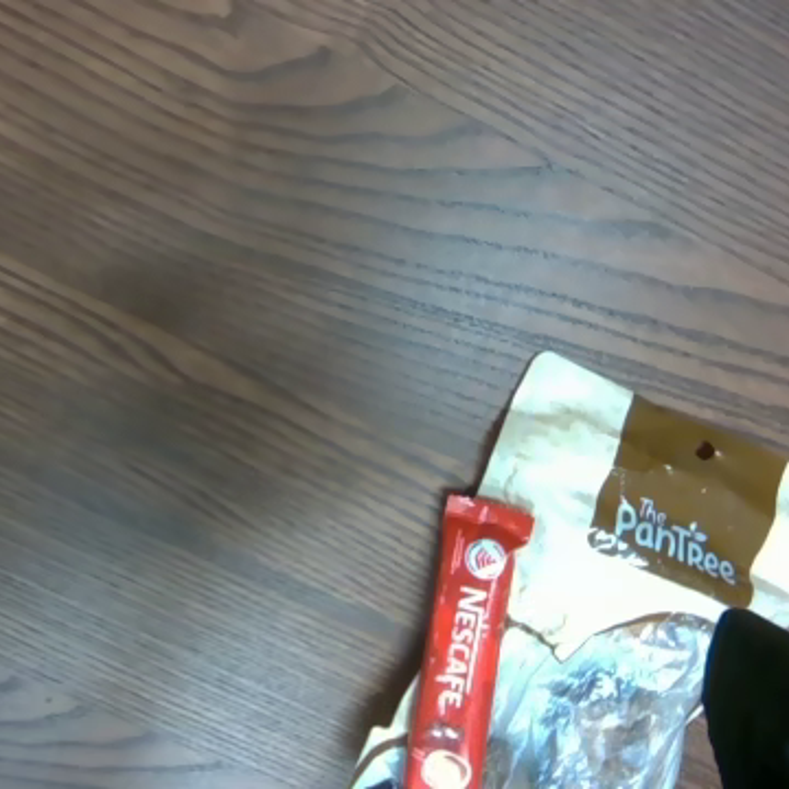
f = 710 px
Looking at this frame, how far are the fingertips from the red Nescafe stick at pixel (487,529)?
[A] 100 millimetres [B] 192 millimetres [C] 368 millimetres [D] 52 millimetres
B
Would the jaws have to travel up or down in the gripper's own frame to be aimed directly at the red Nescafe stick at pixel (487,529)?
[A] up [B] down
B
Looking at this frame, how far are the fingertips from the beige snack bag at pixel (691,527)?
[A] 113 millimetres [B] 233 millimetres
B
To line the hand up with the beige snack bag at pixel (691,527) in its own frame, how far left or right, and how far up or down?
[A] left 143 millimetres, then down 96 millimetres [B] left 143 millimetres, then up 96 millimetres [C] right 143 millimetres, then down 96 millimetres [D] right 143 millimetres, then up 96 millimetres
C
